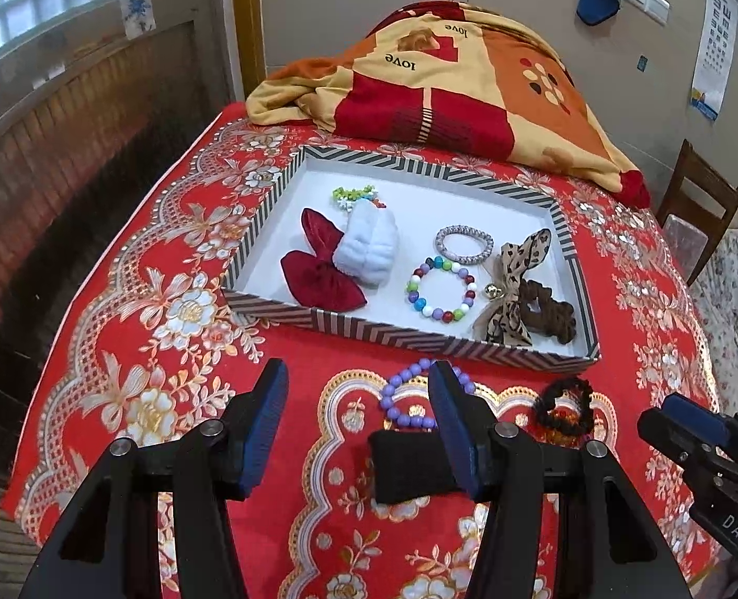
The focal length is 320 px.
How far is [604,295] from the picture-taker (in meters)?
0.32

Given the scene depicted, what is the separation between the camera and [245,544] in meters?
0.16

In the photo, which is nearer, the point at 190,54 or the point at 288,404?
the point at 288,404

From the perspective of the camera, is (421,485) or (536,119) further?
(536,119)

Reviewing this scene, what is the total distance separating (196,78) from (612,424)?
0.88 m

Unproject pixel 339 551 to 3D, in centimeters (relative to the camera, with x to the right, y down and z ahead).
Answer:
(-1.8, 17.2, 17.0)

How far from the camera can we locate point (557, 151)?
0.42 metres

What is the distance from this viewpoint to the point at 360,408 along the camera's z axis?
231mm

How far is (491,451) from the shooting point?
0.07 m

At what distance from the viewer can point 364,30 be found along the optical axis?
0.59 m

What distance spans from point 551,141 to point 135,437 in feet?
2.14

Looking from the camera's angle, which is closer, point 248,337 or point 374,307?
point 248,337

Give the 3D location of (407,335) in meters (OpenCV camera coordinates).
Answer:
(0.028, 0.027, 0.236)

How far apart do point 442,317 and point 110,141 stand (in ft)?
1.77

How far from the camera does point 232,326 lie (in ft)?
0.85

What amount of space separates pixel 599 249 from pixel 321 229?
1.220 ft

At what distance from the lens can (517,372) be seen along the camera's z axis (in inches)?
10.02

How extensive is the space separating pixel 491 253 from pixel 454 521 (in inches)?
9.92

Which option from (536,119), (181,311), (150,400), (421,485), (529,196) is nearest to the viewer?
(421,485)

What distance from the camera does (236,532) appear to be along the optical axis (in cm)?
16.8

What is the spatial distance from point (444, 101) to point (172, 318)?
18.68 inches

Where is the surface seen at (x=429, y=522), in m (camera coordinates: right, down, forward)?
(0.044, 0.157, 0.185)

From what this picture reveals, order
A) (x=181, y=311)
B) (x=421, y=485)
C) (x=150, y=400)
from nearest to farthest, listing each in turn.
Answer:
(x=421, y=485) < (x=150, y=400) < (x=181, y=311)
